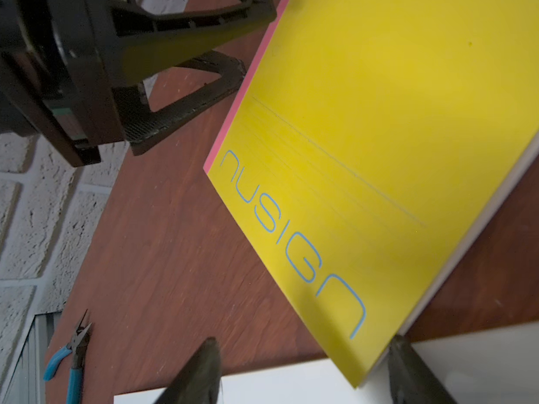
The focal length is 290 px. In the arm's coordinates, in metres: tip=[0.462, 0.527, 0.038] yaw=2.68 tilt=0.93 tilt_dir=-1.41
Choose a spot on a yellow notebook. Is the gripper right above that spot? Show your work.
Yellow notebook: pixel (437, 43)
Going straight down, the gripper lands at: (336, 349)
Error right in the picture ≈ 0.045 m
Error up in the picture ≈ 0.096 m
Picture right, in the arm's axes = (cos(yaw), sin(yaw)) = (cos(2.68), sin(2.68)) = (-0.895, 0.445)
Picture up, in the arm's axes = (-sin(yaw), cos(yaw)) = (-0.445, -0.895)
Move = error right · picture right + error up · picture up = 0.045 · (-0.895, 0.445) + 0.096 · (-0.445, -0.895) = (-0.083, -0.066) m
New position = tip + move = (0.462, 0.527) + (-0.083, -0.066) = (0.379, 0.461) m
Distance to move = √((-0.083)² + (-0.066)²) = 0.106 m
Lined up (within 0.02 m)? 0.106 ≥ 0.02, so no
